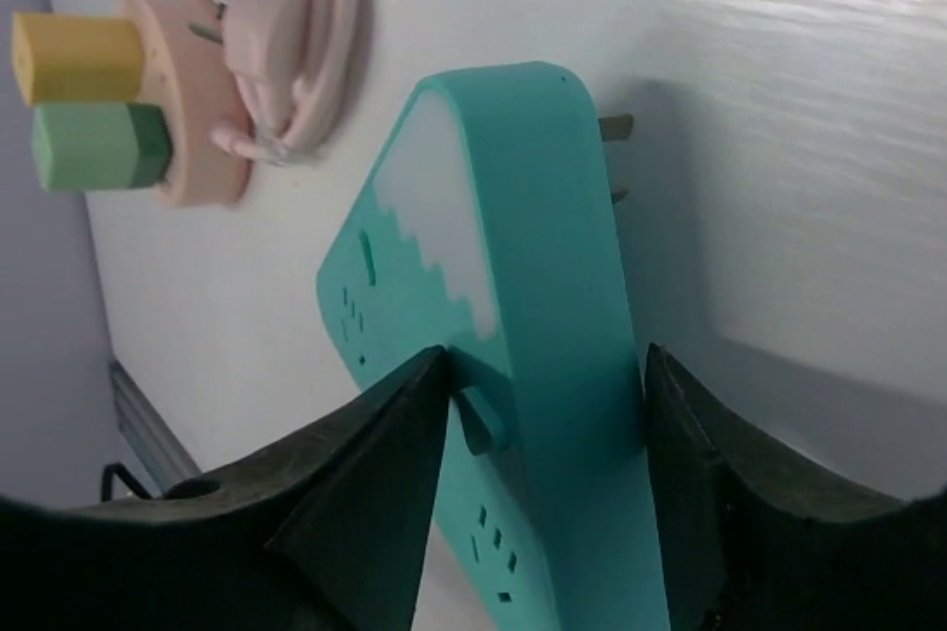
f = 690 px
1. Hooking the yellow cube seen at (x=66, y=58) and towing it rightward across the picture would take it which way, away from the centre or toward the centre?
Toward the centre
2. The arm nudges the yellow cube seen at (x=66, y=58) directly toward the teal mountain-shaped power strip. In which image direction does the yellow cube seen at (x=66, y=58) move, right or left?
Right
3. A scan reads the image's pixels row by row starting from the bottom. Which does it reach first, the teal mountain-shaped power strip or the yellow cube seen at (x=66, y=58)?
The teal mountain-shaped power strip
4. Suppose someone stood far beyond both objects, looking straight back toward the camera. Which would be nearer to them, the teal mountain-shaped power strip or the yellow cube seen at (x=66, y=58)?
The yellow cube
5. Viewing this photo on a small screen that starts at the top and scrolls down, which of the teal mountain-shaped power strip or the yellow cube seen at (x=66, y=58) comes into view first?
The yellow cube
